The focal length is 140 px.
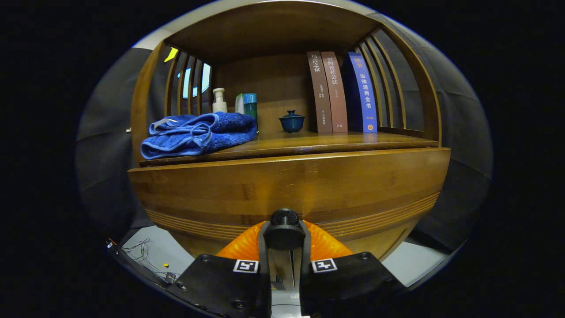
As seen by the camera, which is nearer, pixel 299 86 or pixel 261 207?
pixel 261 207

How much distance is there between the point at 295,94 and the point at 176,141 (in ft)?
1.348

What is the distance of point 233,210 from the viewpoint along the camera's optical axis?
0.453 feet

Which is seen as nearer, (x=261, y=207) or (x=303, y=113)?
(x=261, y=207)

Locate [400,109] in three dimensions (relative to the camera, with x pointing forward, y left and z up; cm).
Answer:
(22.1, -25.2, 14.1)

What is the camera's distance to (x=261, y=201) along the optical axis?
13.5 cm

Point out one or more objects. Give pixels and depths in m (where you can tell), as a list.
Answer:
- drawer (287, 186): 0.131 m
- table (308, 141)
- blue towel (198, 133): 0.157 m
- lidded cup (291, 122): 0.364 m

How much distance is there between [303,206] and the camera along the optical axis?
13.5 cm

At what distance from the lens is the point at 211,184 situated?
132mm

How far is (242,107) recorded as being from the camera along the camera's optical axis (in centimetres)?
36.3

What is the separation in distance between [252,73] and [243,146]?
0.415m

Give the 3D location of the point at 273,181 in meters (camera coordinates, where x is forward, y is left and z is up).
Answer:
(0.130, 0.012, -0.017)

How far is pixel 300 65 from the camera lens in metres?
0.397

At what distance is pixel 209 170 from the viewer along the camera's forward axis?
12.8cm

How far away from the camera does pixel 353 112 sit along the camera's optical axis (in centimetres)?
34.2

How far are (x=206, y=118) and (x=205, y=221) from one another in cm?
16.1

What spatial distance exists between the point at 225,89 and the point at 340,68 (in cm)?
41.0
